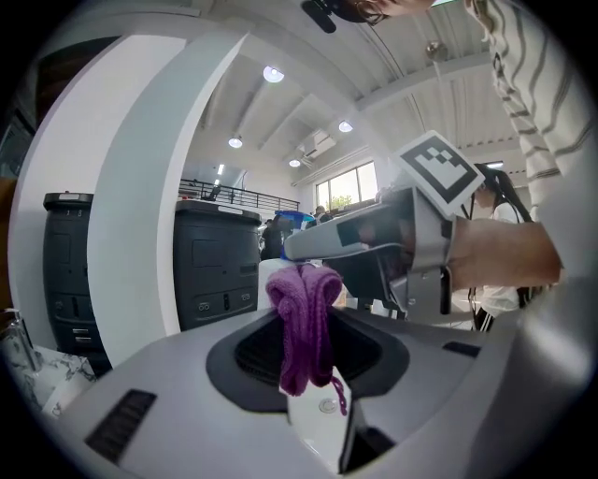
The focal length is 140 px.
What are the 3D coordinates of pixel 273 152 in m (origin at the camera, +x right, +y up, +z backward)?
(-1.285, 3.915, -5.840)

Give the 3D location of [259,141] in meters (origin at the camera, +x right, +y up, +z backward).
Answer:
(-1.786, 4.067, -5.205)

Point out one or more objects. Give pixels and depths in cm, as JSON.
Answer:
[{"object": "soft cloth", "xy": [304, 323], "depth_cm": 8.6}]

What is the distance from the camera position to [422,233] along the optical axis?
0.08m

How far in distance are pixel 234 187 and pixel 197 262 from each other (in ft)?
19.37

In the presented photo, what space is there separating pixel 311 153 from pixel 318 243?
19.968 feet

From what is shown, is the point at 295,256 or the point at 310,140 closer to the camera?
the point at 295,256

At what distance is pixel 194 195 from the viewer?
425.6cm

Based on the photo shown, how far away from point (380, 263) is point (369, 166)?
5.95 metres

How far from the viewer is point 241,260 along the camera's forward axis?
0.72 metres

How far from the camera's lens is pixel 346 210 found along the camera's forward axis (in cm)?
564.5

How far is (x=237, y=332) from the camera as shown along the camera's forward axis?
64 mm

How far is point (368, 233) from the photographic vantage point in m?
0.10

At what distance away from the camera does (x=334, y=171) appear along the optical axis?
230.08 inches

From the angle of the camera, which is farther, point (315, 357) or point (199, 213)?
point (199, 213)

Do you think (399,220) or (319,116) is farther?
(319,116)

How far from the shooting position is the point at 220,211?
1.948ft

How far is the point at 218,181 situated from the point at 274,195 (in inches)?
98.29
